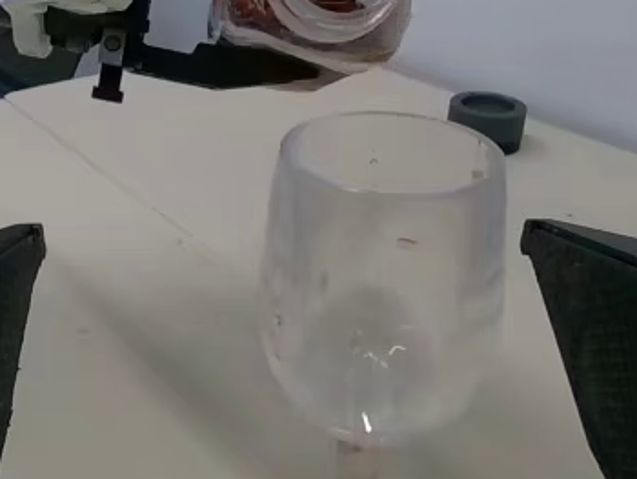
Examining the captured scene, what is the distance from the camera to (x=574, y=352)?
0.099 m

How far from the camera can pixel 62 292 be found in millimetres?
392

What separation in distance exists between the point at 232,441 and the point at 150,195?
0.236 meters

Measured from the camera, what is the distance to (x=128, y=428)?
31.6 cm

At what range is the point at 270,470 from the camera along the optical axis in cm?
30.3

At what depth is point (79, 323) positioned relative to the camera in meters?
0.370

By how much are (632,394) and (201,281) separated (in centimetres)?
34.5

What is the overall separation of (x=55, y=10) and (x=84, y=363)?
18.3 centimetres

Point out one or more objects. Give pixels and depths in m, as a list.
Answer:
- small dark round lid (488, 119): 0.566 m

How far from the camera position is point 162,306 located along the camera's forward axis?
0.391 metres

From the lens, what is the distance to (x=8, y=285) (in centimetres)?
8.2

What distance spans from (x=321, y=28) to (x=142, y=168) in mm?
357

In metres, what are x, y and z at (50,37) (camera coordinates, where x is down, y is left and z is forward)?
(-0.073, 0.097, 0.244)

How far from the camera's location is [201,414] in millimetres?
328

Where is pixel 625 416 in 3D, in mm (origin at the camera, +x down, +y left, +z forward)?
(20, -34, 87)
